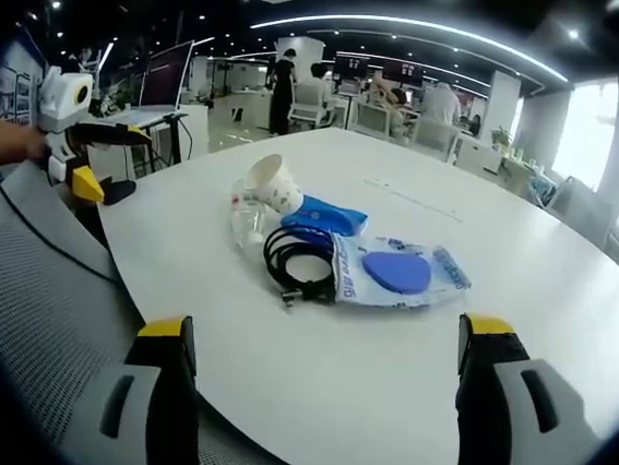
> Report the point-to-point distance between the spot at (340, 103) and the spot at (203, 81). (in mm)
4079 mm
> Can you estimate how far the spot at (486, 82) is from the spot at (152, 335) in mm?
6198 mm
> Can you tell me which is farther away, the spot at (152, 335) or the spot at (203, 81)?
the spot at (203, 81)
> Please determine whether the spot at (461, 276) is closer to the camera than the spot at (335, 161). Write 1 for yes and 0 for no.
1
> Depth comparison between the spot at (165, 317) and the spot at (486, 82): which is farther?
the spot at (486, 82)
